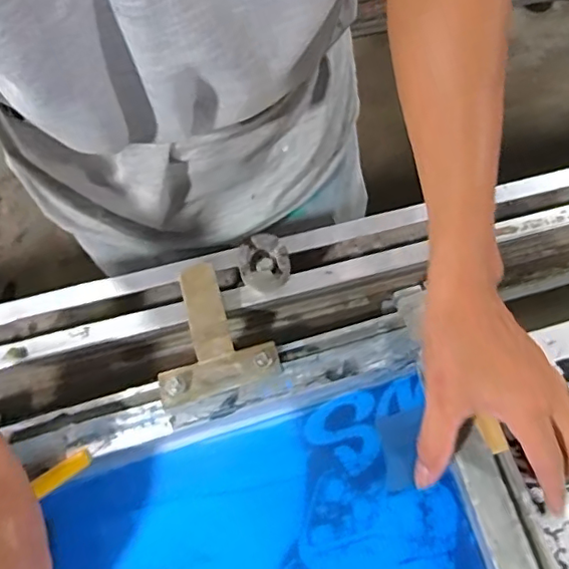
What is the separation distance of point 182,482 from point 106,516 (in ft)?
0.163

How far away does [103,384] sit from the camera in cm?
45.8

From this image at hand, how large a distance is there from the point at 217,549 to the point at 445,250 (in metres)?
0.244

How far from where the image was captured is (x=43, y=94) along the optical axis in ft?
0.961

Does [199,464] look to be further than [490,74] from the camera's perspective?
Yes

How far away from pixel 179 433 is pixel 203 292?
95 millimetres

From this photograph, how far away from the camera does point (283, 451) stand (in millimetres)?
427

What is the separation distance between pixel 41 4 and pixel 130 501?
12.37 inches

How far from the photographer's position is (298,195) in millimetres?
571

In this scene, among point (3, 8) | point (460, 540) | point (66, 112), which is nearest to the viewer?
point (3, 8)

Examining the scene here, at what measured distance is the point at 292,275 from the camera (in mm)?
449

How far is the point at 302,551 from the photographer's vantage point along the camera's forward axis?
0.403m

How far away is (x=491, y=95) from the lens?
0.339m

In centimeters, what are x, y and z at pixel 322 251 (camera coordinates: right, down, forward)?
(3.3, -2.9, 47.7)

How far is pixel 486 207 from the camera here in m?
0.362

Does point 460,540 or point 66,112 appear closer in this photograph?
point 66,112

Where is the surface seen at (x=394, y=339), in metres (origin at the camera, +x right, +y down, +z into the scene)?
(0.082, 0.039, 0.425)

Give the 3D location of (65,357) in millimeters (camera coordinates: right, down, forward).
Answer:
(-162, 51, 466)

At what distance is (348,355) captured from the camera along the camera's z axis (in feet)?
1.387

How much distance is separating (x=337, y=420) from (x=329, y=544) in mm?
76

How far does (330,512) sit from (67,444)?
0.180 meters

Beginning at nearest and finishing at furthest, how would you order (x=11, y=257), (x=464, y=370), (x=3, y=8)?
1. (x=3, y=8)
2. (x=464, y=370)
3. (x=11, y=257)

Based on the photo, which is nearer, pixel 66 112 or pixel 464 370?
pixel 66 112
